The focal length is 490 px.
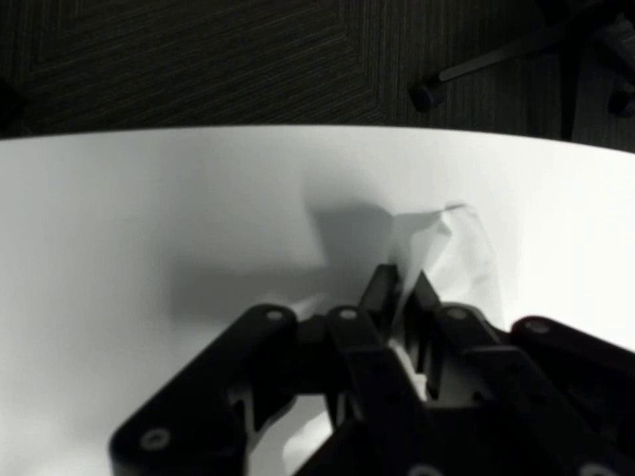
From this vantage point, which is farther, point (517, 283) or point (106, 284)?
point (517, 283)

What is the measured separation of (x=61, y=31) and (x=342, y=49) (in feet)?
1.730

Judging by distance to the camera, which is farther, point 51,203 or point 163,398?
point 51,203

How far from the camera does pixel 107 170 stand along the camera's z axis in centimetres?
14.5

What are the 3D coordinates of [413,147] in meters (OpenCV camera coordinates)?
(0.037, -0.035, 0.188)

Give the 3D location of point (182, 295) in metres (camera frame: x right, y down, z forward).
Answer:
(-0.043, 0.018, 0.153)

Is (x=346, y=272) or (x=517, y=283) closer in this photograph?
(x=346, y=272)

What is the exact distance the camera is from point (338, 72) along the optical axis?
3.300 ft

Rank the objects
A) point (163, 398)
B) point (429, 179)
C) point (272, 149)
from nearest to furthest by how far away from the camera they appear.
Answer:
point (163, 398)
point (272, 149)
point (429, 179)

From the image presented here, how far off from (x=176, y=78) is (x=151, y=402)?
0.884 meters

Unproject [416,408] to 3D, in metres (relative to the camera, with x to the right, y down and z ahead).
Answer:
(0.017, 0.030, 0.086)

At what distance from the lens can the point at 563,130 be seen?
106.3 centimetres

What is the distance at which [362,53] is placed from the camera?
40.47 inches

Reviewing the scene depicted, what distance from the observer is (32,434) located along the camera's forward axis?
0.445 ft

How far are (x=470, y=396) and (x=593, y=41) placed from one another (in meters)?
1.205

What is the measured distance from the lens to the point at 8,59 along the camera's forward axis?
0.785 meters

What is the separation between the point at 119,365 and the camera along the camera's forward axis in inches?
5.72

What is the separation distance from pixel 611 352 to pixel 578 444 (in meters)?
0.046

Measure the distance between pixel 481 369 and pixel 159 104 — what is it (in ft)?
2.878

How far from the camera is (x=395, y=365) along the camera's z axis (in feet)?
0.327

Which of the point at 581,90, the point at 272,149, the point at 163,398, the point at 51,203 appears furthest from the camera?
the point at 581,90

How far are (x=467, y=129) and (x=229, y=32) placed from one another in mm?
561

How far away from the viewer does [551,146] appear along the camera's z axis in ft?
0.704
